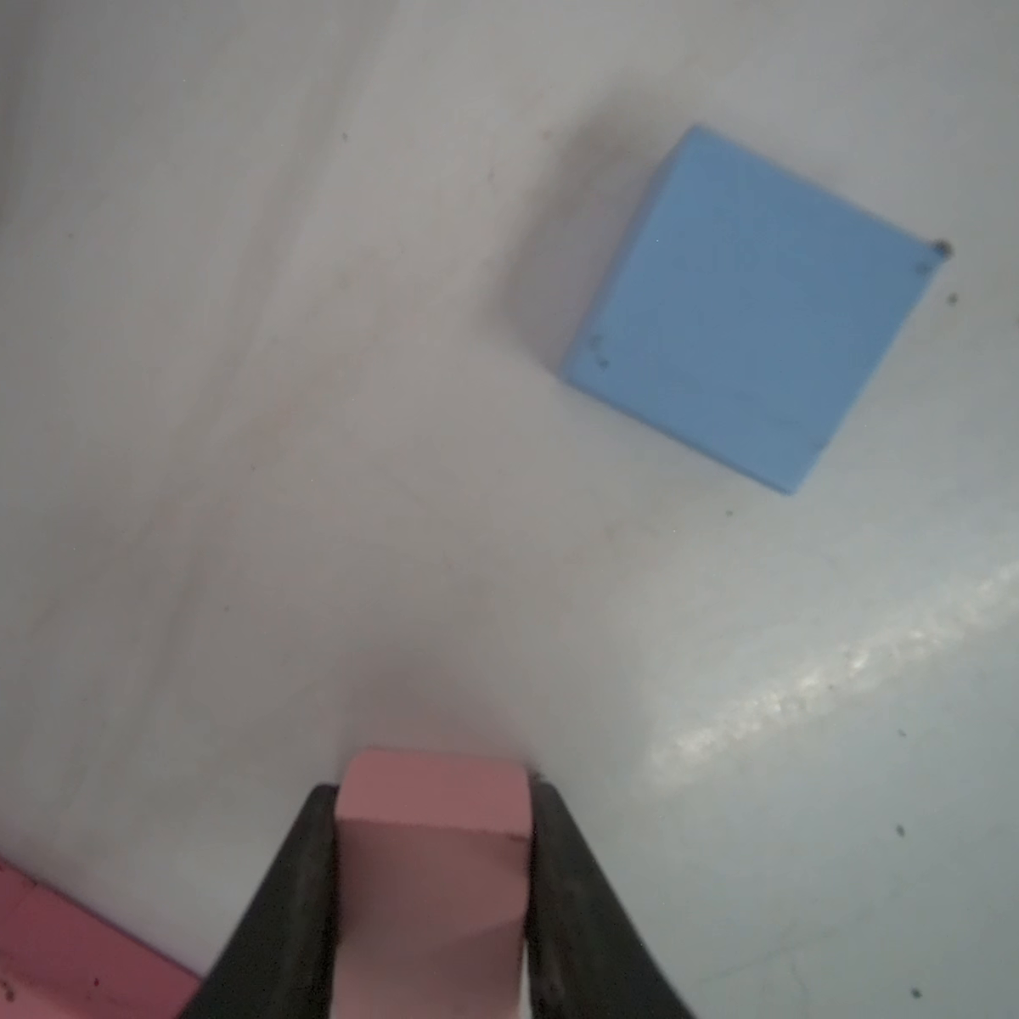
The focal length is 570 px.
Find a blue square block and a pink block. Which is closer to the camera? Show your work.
Blue square block: at (746, 308), depth ≈ 6.4 cm
Pink block: at (433, 864), depth ≈ 8.4 cm
Depths: 6.4 < 8.4
Closer to the camera: blue square block
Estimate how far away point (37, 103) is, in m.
0.081
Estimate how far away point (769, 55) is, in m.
0.070
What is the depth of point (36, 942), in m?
0.105
